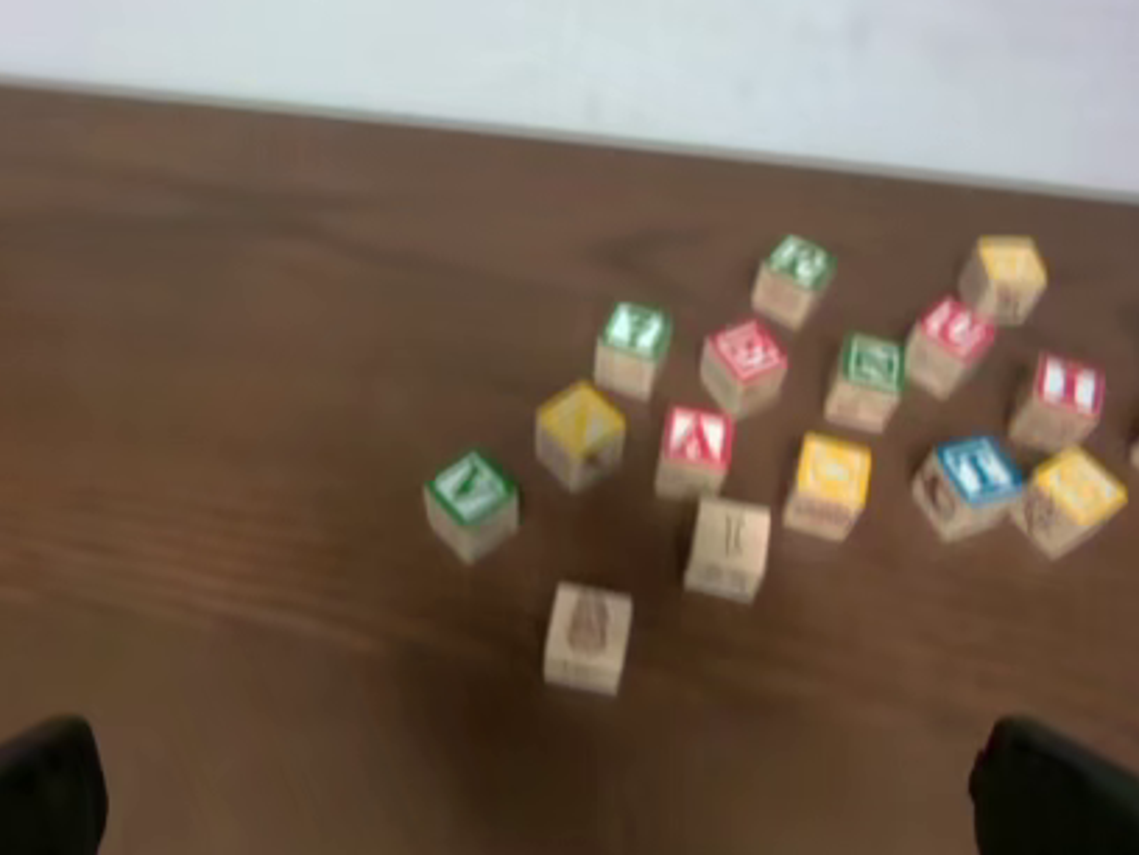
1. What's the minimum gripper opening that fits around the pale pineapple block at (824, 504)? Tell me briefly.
The span of the pale pineapple block at (824, 504) from edge to edge is 3.1 cm.
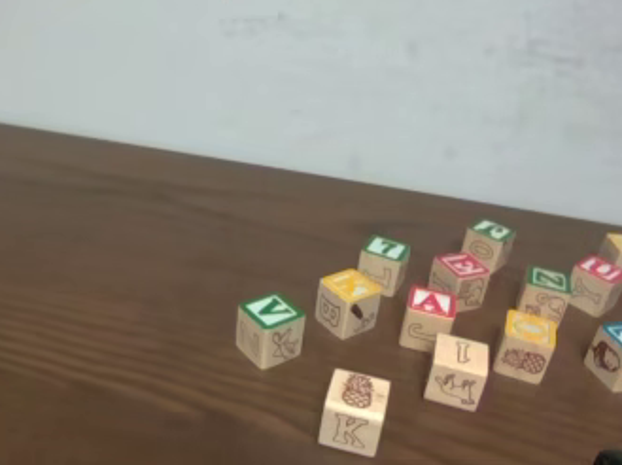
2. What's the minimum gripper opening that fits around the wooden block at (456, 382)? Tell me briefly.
The span of the wooden block at (456, 382) from edge to edge is 2.7 cm.
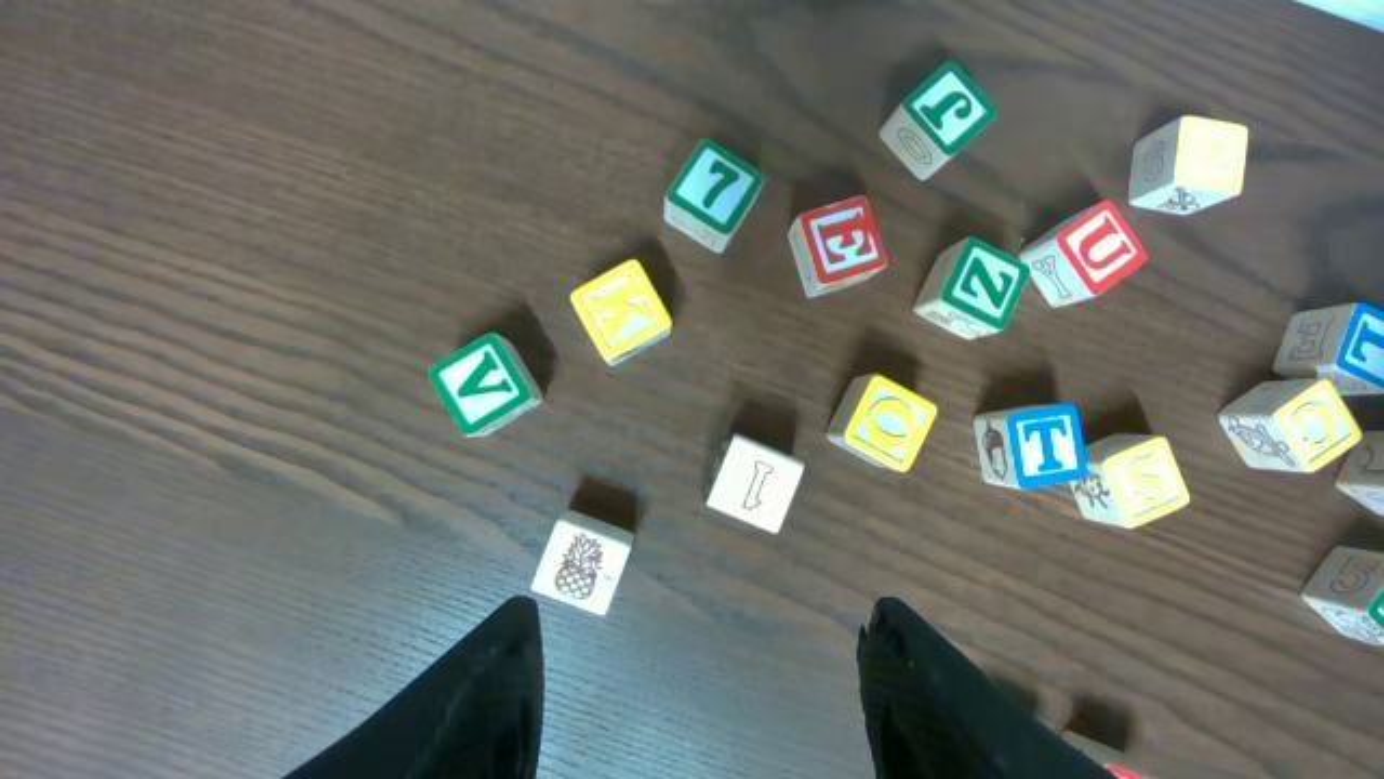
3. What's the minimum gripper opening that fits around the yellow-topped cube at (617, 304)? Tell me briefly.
The span of the yellow-topped cube at (617, 304) from edge to edge is 3.0 cm.
